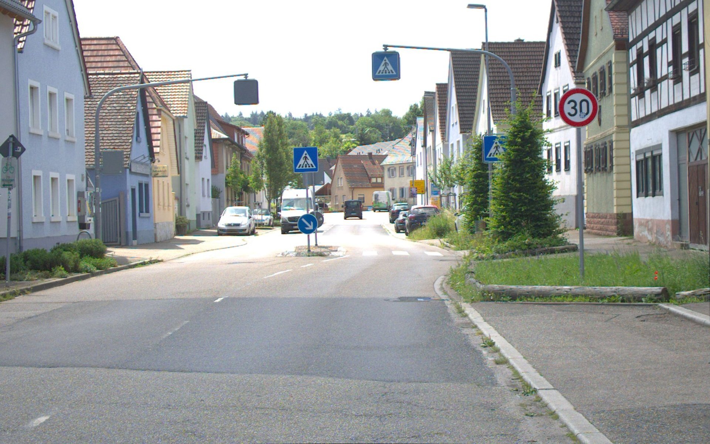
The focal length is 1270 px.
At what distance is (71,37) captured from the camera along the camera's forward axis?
128 feet

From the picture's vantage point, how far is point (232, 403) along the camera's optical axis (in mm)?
9620

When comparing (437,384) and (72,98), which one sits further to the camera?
(72,98)

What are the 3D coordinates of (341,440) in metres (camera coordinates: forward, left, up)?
(8.15, 0.07, -1.42)

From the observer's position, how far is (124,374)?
11217 mm

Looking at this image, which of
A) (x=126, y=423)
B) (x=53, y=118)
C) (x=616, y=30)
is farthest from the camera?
(x=616, y=30)

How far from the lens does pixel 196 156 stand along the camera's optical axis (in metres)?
73.0

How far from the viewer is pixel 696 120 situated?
30.8 m

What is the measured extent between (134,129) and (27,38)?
15.8 metres

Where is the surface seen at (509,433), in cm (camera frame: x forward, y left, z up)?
(858, -106, -145)

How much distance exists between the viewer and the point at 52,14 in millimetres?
36911

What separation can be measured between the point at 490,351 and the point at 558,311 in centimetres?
406

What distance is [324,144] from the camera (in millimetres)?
37361

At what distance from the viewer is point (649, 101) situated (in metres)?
37.1

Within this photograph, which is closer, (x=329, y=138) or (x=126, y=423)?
(x=126, y=423)

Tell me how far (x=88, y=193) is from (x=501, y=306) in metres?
24.8

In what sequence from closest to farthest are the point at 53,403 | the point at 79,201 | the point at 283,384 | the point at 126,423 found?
the point at 126,423 < the point at 53,403 < the point at 283,384 < the point at 79,201

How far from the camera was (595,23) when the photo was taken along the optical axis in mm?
48208

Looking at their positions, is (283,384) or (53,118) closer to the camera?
(283,384)

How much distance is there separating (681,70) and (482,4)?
42.8 ft

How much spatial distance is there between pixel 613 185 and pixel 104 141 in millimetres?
19294

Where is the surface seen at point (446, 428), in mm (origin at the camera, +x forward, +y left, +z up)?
(8744, -646, -1447)

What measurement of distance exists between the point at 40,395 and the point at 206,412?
5.31ft
